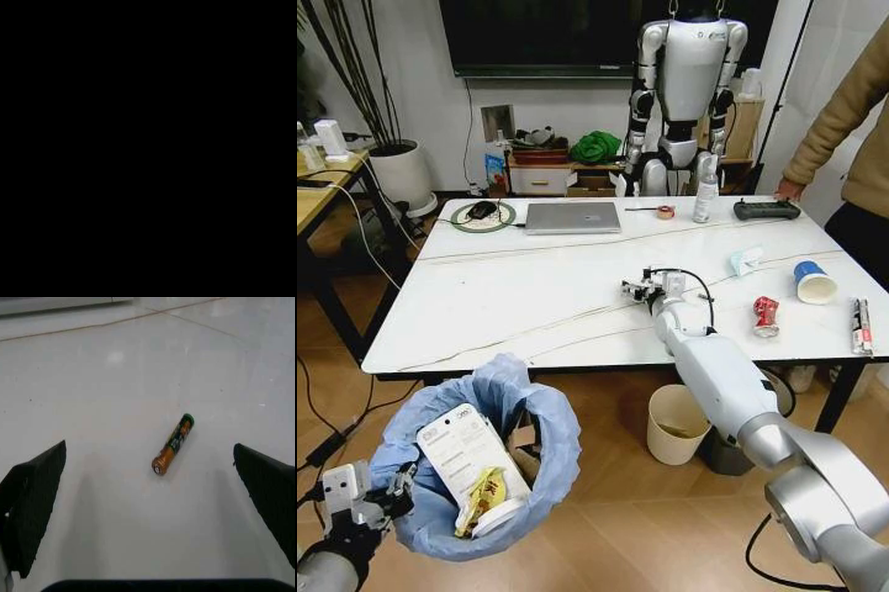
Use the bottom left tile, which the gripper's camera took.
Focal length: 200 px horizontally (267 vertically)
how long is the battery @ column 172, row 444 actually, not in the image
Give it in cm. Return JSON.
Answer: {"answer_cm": 4.2}
